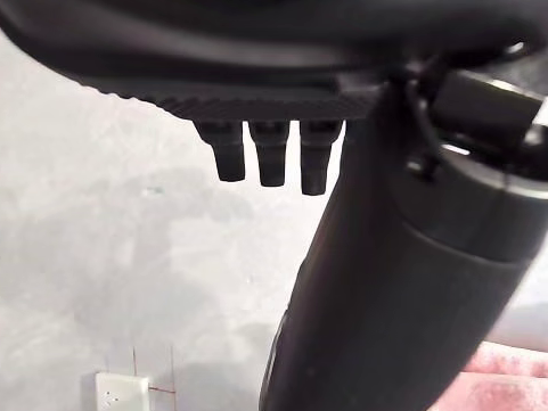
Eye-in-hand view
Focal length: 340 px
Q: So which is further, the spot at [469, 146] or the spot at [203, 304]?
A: the spot at [203, 304]
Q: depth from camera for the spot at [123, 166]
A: about 43.0 centimeters
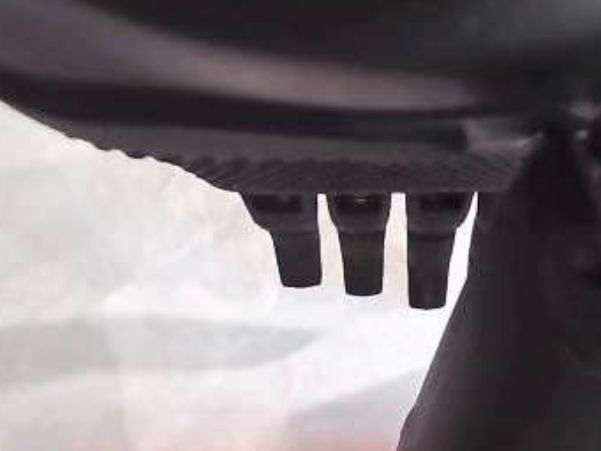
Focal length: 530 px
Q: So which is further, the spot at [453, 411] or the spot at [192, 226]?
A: the spot at [192, 226]
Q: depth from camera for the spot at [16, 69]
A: about 7.1 centimeters
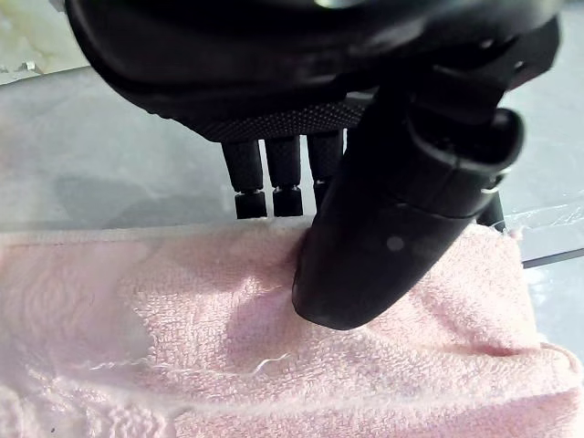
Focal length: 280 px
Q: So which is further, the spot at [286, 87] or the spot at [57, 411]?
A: the spot at [57, 411]
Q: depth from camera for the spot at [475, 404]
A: about 11.3 centimeters
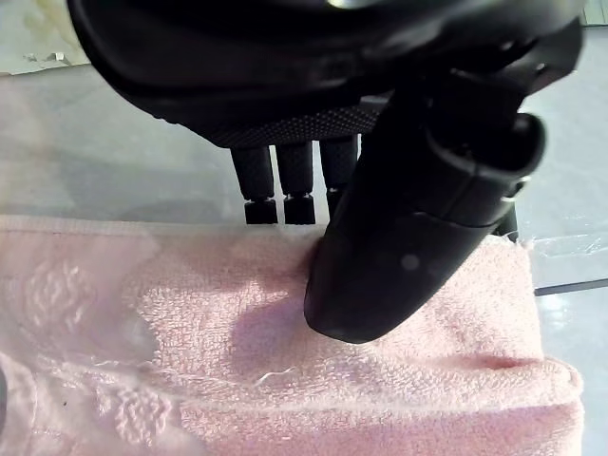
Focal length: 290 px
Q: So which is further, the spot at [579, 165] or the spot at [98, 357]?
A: the spot at [579, 165]
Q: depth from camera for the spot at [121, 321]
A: about 13.2 centimeters
